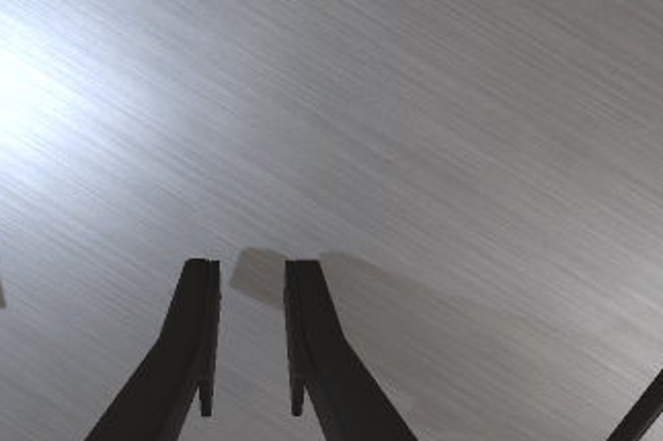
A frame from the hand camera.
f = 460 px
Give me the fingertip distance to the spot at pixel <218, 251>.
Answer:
About 1.1 centimetres.
